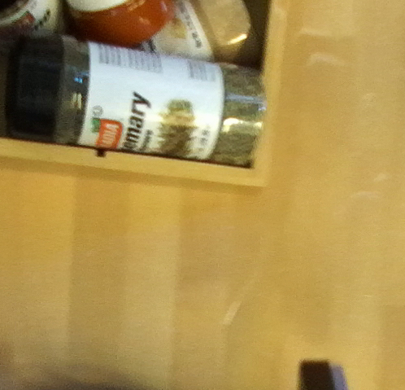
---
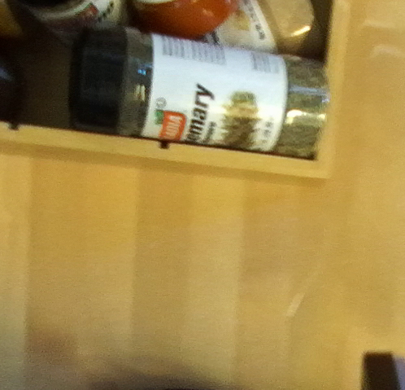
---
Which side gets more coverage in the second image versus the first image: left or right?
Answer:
left
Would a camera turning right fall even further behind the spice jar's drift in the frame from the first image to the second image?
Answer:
no
